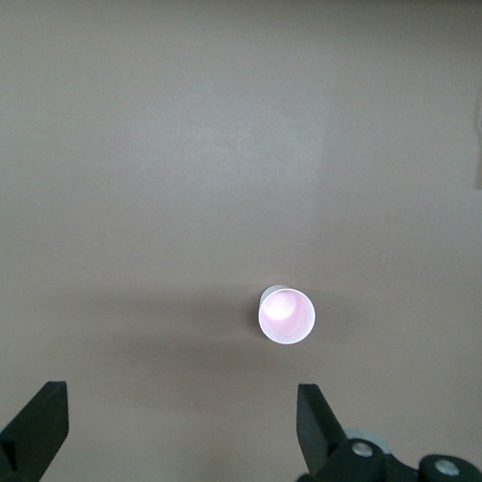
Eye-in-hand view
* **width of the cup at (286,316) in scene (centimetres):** 8.5
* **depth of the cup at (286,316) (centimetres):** 60.9
